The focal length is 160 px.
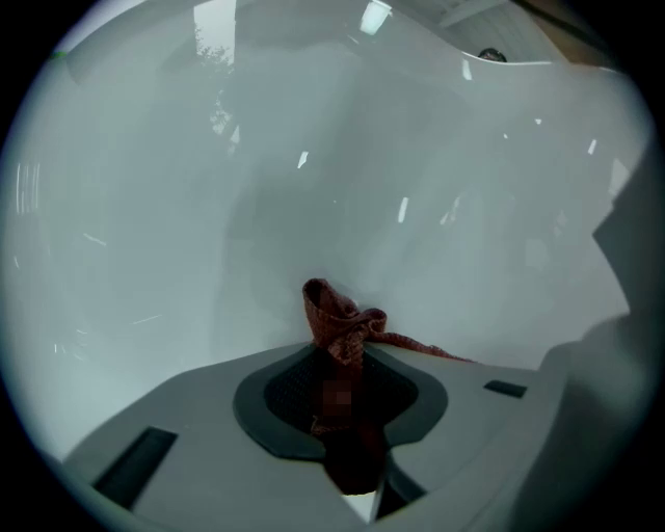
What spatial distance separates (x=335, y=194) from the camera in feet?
0.471

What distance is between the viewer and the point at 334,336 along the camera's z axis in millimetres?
90
